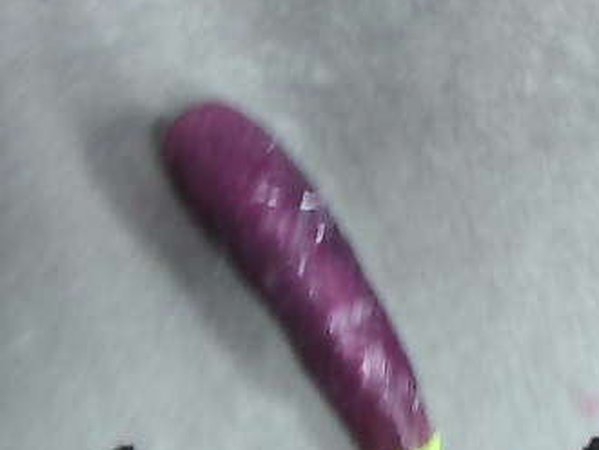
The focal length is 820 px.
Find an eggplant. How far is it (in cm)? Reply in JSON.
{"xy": [298, 303], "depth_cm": 28.3}
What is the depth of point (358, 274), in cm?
29.8
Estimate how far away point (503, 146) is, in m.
0.39
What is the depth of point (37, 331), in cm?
27.1
